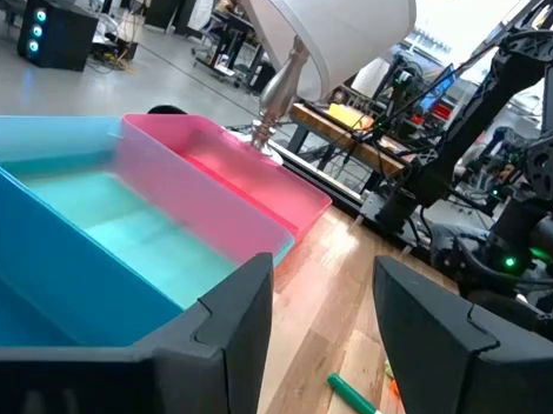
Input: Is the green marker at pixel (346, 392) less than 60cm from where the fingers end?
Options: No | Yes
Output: Yes
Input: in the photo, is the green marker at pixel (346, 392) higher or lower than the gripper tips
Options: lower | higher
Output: lower
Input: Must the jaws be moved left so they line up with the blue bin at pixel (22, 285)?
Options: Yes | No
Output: Yes
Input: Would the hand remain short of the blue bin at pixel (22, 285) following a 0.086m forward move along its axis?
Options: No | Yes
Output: Yes
